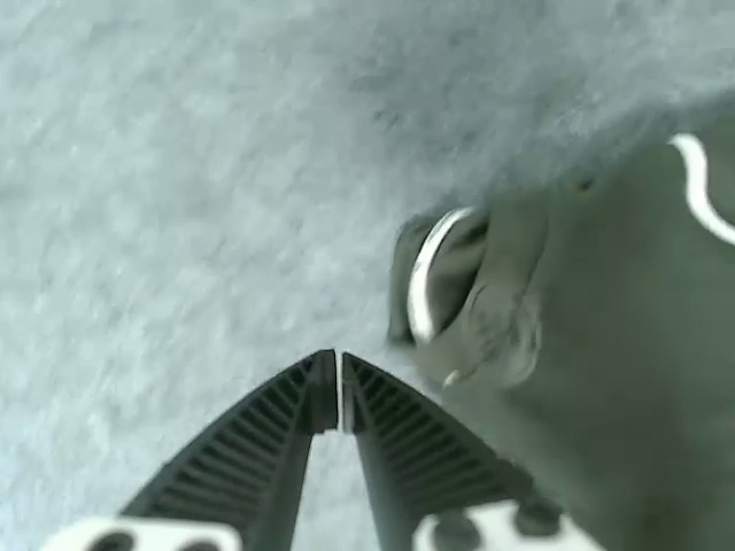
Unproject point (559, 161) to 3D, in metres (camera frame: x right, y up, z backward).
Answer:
(0.069, 0.041, -0.186)

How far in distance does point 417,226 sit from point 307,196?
4.3 cm

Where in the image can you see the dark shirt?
(619, 344)

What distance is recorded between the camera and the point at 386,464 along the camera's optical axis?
3.69 inches

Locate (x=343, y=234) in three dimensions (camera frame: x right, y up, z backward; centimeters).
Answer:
(-0.8, 1.6, -19.6)

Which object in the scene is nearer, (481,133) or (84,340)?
(481,133)

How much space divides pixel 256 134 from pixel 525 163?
98 mm

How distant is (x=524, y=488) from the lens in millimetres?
85

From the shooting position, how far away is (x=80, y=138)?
0.19 meters

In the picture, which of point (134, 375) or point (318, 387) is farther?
point (134, 375)

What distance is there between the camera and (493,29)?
0.580ft

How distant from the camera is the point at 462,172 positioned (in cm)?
18.8

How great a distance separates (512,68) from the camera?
0.18 meters

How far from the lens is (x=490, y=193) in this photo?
190 millimetres

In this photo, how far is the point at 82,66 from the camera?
0.615ft

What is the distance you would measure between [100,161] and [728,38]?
0.739 ft

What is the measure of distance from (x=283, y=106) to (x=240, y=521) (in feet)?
0.48
